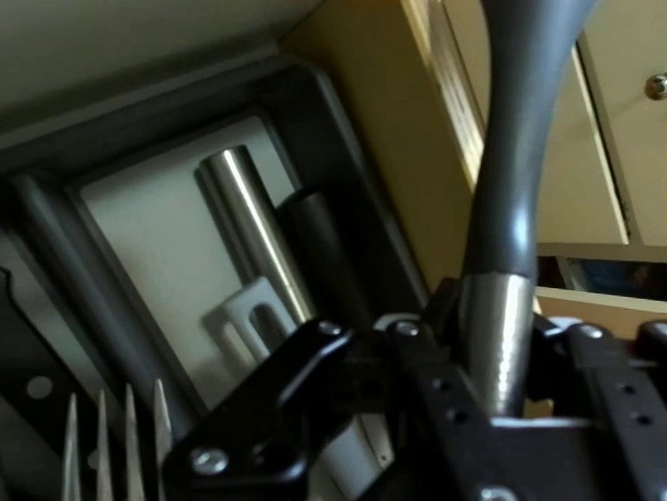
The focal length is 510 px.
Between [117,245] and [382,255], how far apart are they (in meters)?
0.109

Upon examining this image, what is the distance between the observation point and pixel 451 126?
17.3cm

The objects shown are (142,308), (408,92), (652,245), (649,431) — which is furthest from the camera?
(652,245)

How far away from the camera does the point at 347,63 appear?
199 millimetres

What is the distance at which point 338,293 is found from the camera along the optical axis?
9.01 inches

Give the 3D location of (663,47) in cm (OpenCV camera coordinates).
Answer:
(38.0, -23.3, 56.4)

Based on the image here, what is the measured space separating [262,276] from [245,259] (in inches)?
0.41

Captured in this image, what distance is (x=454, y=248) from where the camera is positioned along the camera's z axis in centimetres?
20.5

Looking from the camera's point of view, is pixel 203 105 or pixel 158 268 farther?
pixel 158 268

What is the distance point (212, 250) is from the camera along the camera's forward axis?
226 millimetres

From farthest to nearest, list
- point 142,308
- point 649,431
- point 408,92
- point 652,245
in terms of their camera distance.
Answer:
point 652,245 → point 142,308 → point 408,92 → point 649,431

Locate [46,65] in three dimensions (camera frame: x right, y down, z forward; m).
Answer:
(-0.082, -0.053, 0.153)

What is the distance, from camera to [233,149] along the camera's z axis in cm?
21.0

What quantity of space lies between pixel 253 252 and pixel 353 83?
0.080 metres

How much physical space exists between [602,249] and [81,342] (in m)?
0.769

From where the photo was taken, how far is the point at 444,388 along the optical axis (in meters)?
0.094

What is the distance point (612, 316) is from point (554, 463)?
71.8cm

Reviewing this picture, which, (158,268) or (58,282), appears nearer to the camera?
(58,282)

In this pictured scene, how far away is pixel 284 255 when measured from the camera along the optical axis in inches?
8.61

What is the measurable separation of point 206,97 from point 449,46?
87 mm

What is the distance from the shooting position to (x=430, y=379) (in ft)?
0.322

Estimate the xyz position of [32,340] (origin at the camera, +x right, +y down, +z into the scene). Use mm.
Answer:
(-102, 31, 180)

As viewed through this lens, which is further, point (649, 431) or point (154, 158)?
point (154, 158)
